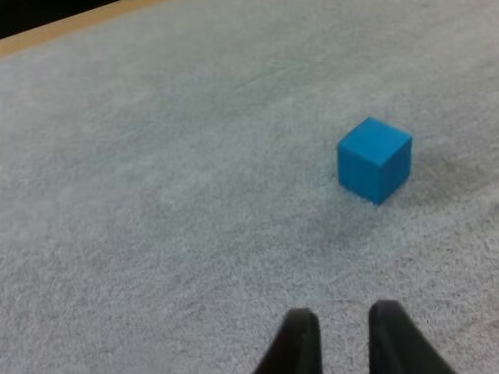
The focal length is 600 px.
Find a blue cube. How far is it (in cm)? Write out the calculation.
Location: (374, 153)
Edges: (355, 193), (391, 126)
Span in the image = √((391 - 355)² + (193 - 126)²) = 76 px
Actual span ≈ 4.9 cm
Distance = focal length · actual span / span in the image = 600 · 4.9 / 76 = 38.7 cm
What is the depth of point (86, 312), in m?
0.355
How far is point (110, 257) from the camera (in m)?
0.382
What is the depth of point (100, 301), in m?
0.359
